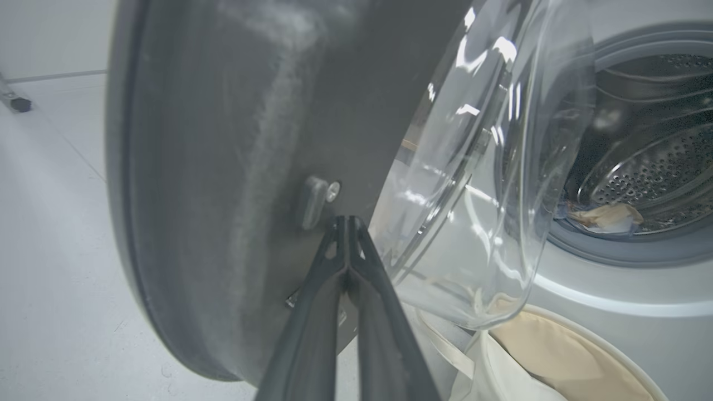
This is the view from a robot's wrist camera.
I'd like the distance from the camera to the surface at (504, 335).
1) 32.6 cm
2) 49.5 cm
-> 2) 49.5 cm
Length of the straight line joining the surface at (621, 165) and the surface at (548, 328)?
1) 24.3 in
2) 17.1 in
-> 2) 17.1 in
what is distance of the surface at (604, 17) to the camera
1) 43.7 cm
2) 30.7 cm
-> 2) 30.7 cm
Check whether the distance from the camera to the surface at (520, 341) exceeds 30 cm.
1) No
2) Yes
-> 2) Yes
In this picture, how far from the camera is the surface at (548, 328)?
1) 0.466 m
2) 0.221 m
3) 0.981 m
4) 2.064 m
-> 1) 0.466 m
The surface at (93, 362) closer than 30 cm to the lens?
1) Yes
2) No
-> 2) No
